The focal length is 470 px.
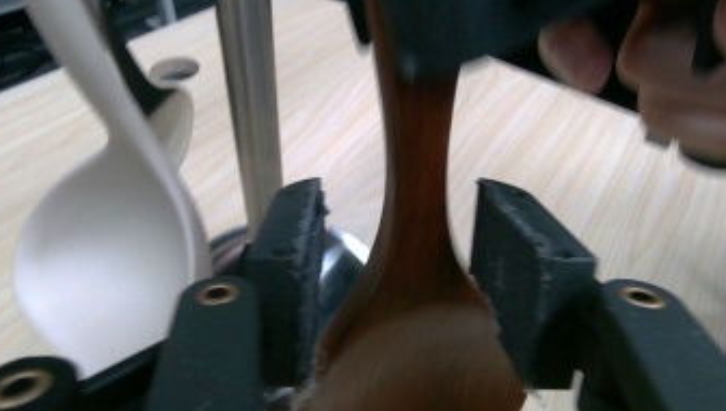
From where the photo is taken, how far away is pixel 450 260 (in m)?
0.101

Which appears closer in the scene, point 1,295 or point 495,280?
point 495,280

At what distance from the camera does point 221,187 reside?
1.212 feet

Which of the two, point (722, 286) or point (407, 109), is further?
point (722, 286)

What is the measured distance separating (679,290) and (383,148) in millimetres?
249

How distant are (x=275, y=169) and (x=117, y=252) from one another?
70 millimetres

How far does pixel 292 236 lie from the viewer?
80 millimetres

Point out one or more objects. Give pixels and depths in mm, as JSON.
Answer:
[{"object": "pale spoon", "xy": [104, 243], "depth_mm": 174}]

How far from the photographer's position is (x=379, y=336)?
10.6cm

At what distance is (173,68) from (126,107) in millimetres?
393

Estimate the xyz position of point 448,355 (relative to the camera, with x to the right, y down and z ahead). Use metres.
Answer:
(0.020, 0.034, 0.109)

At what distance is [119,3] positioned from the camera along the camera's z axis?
6.575ft

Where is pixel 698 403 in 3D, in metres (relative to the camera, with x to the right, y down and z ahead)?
(0.036, 0.021, 0.052)

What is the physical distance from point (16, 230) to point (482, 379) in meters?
0.347

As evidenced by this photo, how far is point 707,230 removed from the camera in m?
0.379

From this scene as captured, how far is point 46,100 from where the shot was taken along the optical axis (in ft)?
1.402

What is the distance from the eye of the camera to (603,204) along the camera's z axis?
1.279ft

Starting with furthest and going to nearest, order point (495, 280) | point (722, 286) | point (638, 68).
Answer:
point (722, 286), point (638, 68), point (495, 280)
